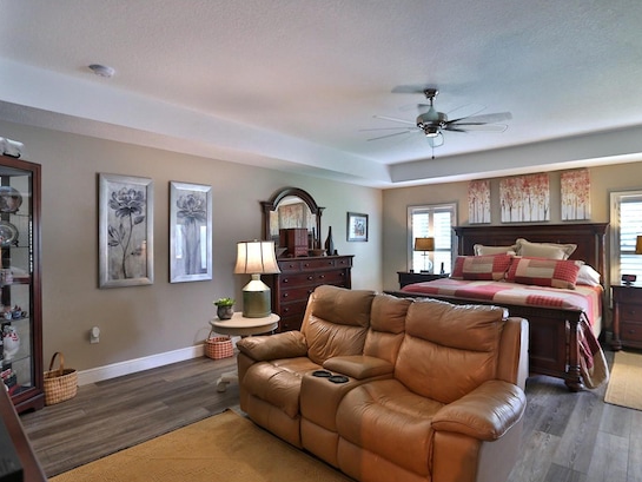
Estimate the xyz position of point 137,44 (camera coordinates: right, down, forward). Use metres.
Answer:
(-1.27, -1.36, 2.56)

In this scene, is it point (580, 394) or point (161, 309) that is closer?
point (580, 394)

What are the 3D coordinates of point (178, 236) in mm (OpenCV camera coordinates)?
(-1673, -56, 4351)

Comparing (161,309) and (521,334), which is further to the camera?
(161,309)

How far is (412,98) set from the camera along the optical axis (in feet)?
11.8

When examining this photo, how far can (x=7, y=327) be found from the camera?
307 cm

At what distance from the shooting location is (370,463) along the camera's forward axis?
6.61 feet

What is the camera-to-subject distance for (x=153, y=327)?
4159mm

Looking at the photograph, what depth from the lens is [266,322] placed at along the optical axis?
11.2 feet

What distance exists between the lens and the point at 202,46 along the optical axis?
2615 millimetres

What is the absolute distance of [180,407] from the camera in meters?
3.17

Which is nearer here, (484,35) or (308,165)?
(484,35)

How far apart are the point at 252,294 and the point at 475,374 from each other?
208cm

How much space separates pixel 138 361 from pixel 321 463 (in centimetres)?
259

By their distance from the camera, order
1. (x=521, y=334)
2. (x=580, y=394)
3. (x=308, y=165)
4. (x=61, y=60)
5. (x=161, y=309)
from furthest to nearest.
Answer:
1. (x=308, y=165)
2. (x=161, y=309)
3. (x=580, y=394)
4. (x=61, y=60)
5. (x=521, y=334)

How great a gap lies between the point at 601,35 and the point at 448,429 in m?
2.71

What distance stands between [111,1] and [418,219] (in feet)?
19.6

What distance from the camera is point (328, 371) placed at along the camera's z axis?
253cm

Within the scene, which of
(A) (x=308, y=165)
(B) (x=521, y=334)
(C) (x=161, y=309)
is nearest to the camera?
(B) (x=521, y=334)

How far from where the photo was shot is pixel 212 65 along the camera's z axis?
2.90m

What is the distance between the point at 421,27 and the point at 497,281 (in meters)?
3.69

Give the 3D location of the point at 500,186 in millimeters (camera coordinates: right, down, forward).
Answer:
(2917, -884, 6126)

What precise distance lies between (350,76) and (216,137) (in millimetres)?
1745
